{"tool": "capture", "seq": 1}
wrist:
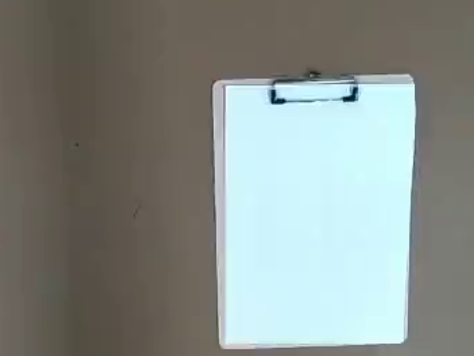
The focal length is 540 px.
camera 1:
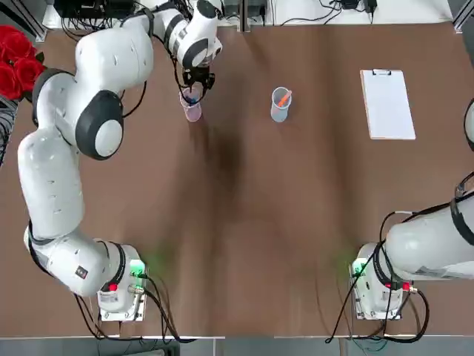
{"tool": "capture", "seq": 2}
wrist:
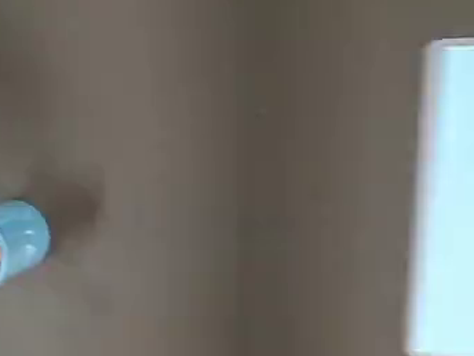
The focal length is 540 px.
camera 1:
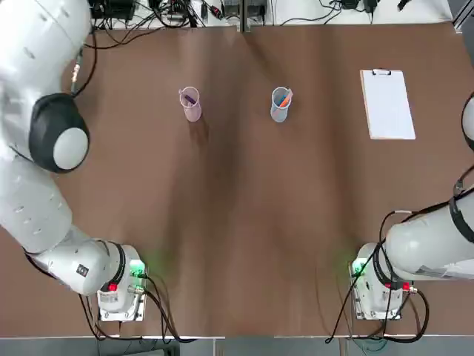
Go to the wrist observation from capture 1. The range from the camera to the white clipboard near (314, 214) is 62.4 cm.
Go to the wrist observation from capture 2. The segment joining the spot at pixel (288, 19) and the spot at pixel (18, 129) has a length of 31.9 cm.
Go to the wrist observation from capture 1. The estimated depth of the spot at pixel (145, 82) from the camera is 59.6 cm.
